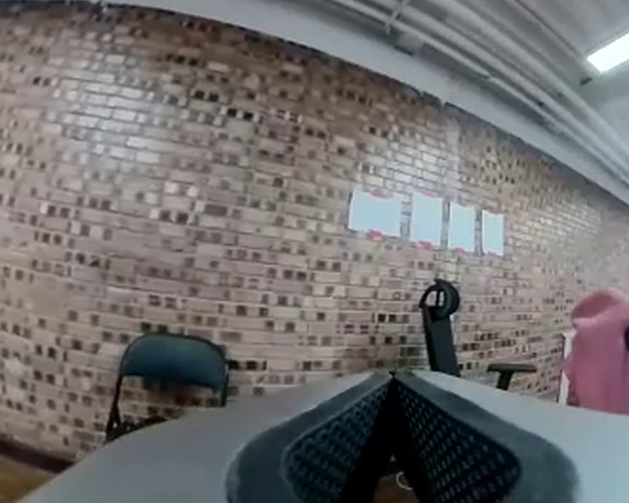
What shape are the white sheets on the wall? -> The white sheets are rectangular.
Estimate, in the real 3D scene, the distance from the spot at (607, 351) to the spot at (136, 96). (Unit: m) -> Around 1.76 metres
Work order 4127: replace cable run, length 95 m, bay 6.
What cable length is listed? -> The listed cable length is 95 m.
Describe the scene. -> A gripper with dark, textured fingers points over a pale tabletop in a room with a brick wall. A dark chair stands against the wall on the left, and four white sheets are fixed to the wall on the right. Something pink is at the right edge, and pipes run along the ceiling.
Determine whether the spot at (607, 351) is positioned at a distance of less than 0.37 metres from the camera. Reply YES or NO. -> YES
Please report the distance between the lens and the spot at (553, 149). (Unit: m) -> Around 1.94 metres
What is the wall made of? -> The wall is made of bricks in mixed tan, brown and dark tones.
